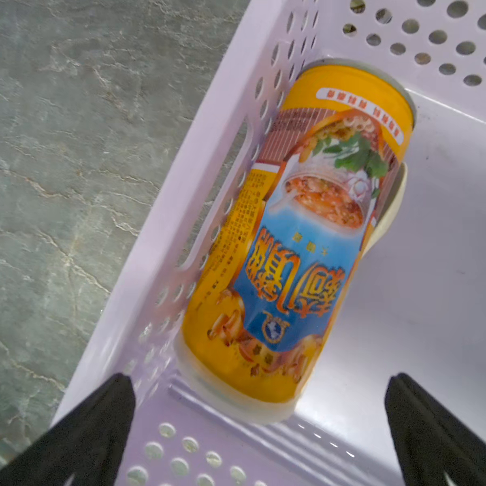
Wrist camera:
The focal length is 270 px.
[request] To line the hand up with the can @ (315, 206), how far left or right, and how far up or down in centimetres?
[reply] 2.3 centimeters to the right and 4.9 centimeters up, roughly.
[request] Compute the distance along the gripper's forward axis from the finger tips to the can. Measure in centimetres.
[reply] 4.2 centimeters from the fingertips.
